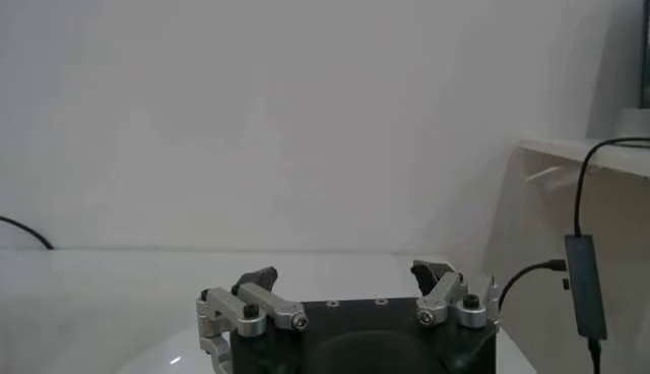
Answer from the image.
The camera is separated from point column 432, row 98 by 54.4cm.
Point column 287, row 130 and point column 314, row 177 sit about 9.1cm from each other.
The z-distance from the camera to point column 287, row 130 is 55.5cm.
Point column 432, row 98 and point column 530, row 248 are 29.5cm apart.
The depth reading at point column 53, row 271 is 52.3cm.
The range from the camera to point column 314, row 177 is 57.9cm.
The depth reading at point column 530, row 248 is 54.7cm.
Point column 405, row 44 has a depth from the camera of 52.0cm.
